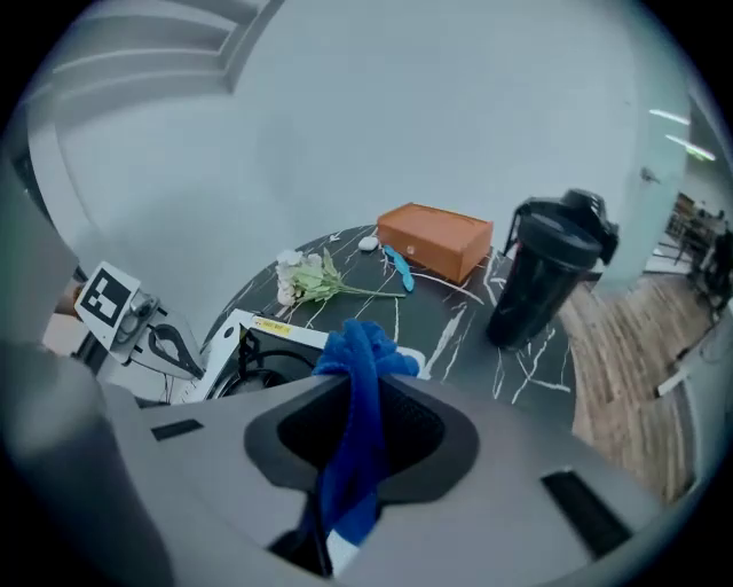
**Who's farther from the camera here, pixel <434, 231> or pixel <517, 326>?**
pixel <434, 231>

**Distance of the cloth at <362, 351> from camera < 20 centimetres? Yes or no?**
Yes.

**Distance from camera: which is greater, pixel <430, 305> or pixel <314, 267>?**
pixel <314, 267>

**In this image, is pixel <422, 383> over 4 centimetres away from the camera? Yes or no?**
Yes.

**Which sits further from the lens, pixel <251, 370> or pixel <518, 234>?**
pixel <251, 370>

